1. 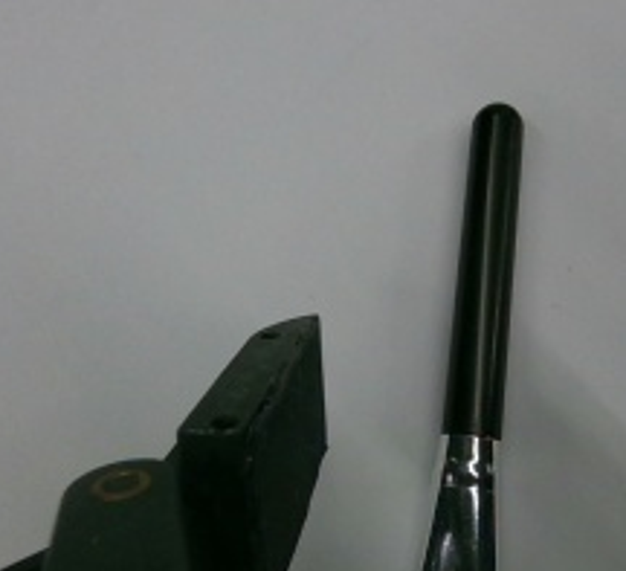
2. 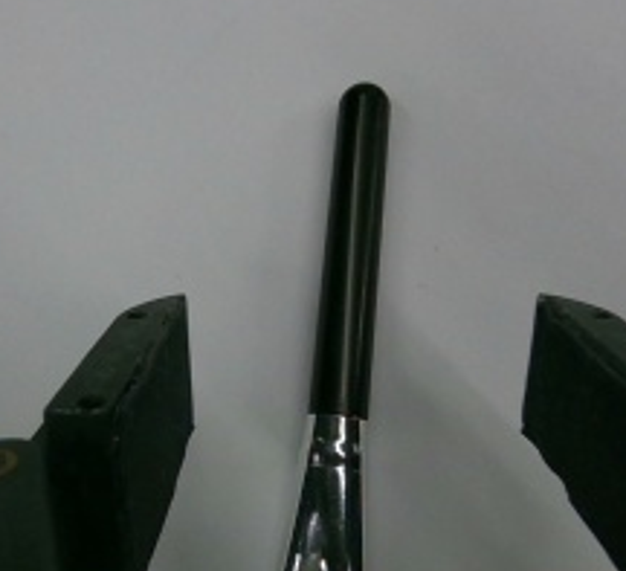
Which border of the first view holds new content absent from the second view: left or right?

left

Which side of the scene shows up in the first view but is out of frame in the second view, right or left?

left

